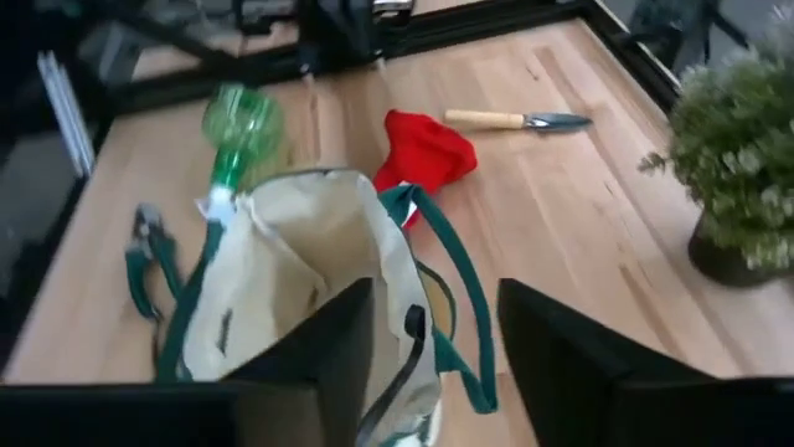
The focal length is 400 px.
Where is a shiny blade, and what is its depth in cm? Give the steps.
Pixel: (539, 122)
Edges: (525, 122), (591, 122)
Span in pixels = 591 - 525 = 66 px
Actual span: about 7.8 cm
Distance = focal length * actual span / span in pixels = 400 * 7.8 / 66 = 47.3 cm
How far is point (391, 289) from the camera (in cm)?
22.5
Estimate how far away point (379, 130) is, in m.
0.523
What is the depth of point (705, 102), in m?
0.251
